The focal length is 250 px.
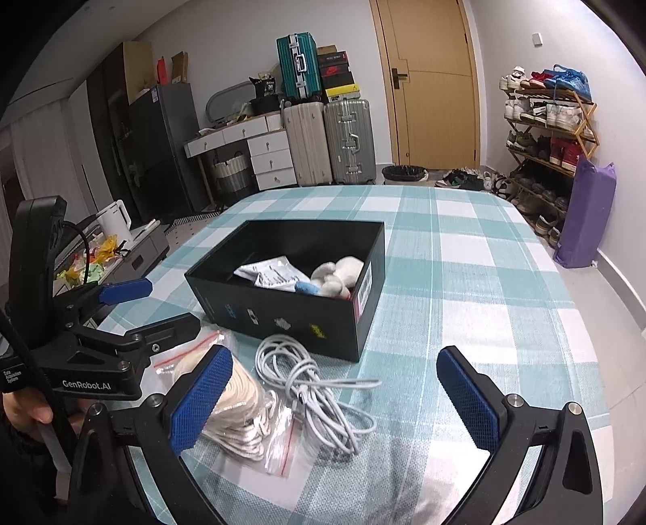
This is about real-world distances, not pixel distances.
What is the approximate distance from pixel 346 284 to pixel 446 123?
2.46 m

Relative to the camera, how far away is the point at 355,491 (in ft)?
0.39

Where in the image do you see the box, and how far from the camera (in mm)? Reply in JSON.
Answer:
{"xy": [290, 310], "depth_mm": 189}

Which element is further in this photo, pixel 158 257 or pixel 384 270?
pixel 158 257

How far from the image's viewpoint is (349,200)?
20.04 inches

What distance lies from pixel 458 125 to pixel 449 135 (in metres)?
0.14

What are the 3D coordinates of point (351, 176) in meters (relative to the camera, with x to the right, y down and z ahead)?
(0.132, -0.809, 1.832)

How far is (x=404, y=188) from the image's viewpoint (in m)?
0.54

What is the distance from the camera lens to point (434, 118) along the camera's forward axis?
184.8 cm

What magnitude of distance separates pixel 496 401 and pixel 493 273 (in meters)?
0.26

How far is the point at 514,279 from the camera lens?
25.0cm

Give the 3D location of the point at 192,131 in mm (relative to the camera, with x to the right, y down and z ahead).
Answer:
(-1432, -1478, 1852)

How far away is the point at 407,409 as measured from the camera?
163 millimetres

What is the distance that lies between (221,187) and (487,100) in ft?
8.89

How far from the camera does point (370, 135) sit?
5.420 feet

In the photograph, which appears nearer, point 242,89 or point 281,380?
point 281,380

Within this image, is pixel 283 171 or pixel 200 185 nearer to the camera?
pixel 283 171

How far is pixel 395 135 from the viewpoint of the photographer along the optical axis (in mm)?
2021

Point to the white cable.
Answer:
[318, 387]
